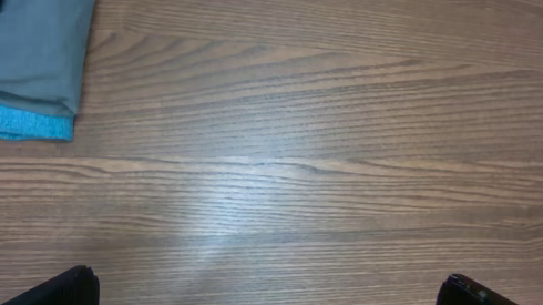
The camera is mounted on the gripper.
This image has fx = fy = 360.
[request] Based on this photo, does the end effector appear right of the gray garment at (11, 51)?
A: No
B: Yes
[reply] B
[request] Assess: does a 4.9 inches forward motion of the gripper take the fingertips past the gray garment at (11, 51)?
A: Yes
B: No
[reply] B
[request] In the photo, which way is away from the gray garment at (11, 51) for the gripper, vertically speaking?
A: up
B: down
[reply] B
